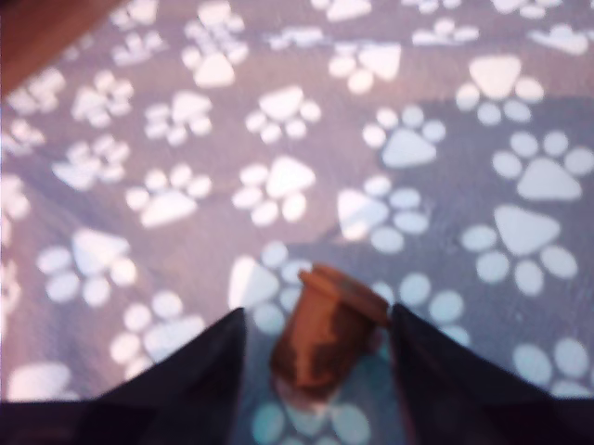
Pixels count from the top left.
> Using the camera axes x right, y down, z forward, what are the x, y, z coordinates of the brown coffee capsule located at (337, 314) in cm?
(1.1, 2.6, 11.6)
